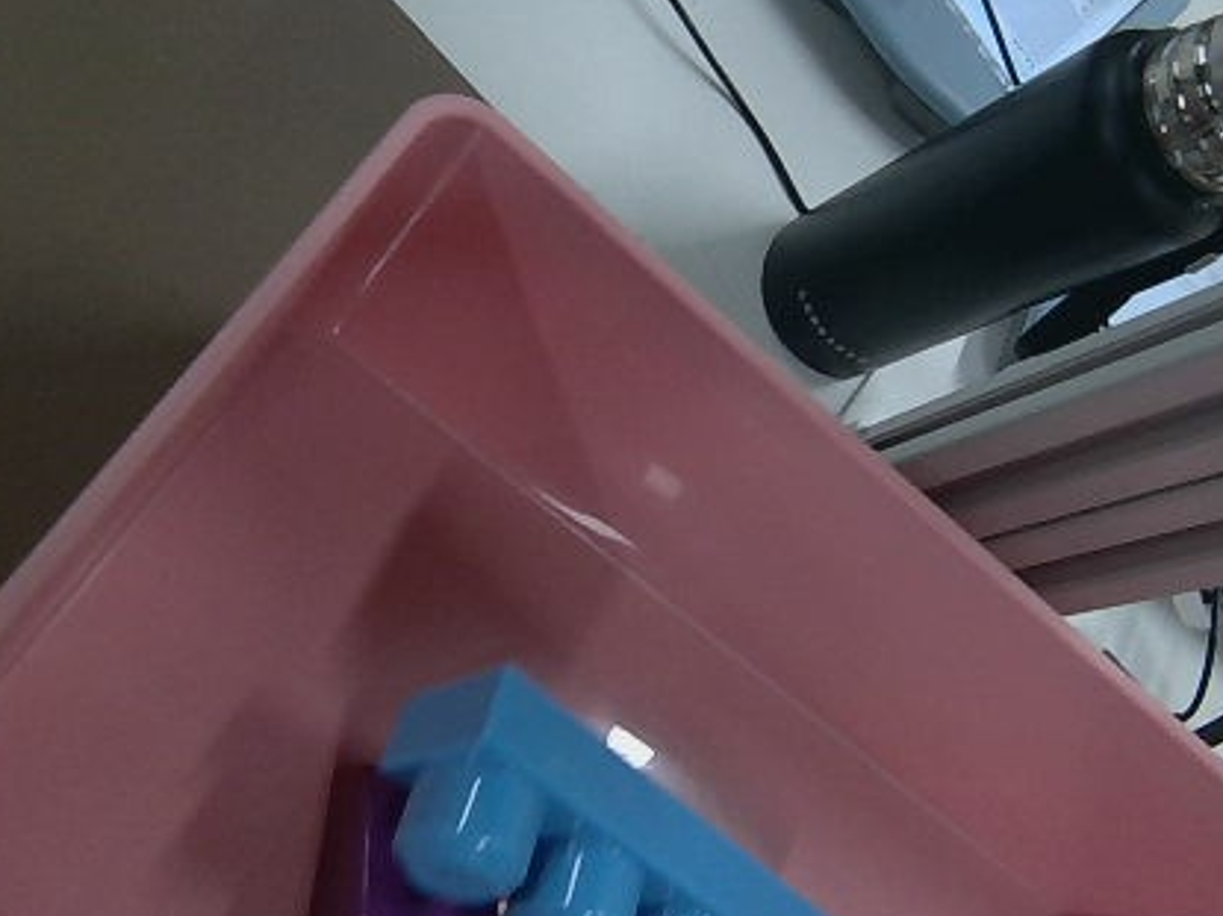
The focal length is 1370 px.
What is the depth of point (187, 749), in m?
0.30
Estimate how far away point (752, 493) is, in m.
0.32
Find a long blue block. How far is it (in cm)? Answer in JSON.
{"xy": [528, 817], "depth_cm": 28.7}
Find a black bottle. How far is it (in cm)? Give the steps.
Location: (1133, 154)
Edge pixels: (1022, 88), (1088, 281)
Span in the image = √((1088 − 1022)² + (281 − 88)²) = 204 px
Actual span ≈ 6.6 cm
Depth = focal length × actual span ÷ span in the image = 1370 × 6.6 ÷ 204 = 44.3 cm
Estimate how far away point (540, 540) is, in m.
0.35
